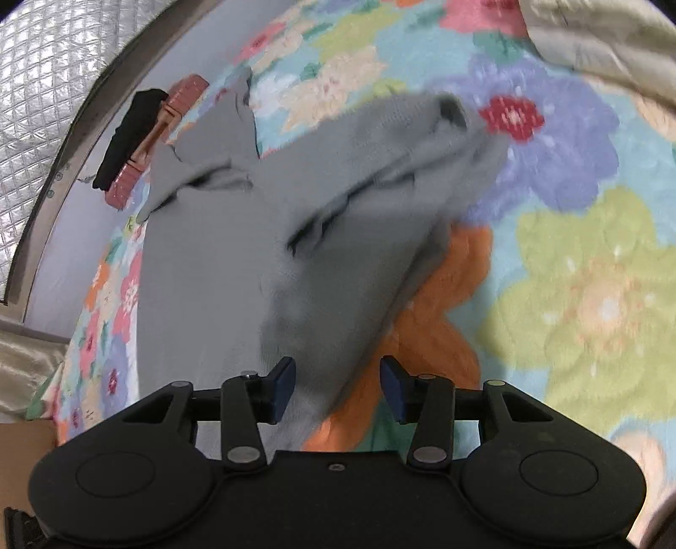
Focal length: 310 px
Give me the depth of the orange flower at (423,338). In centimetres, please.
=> 15.5 centimetres
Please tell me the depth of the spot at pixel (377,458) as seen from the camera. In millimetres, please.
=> 58 millimetres
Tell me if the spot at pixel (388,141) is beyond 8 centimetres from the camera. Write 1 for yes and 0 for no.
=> 1
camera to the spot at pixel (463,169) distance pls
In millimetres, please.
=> 160 millimetres
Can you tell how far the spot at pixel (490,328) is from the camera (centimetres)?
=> 13.7 centimetres
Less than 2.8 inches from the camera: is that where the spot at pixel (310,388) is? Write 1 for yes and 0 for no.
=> 0
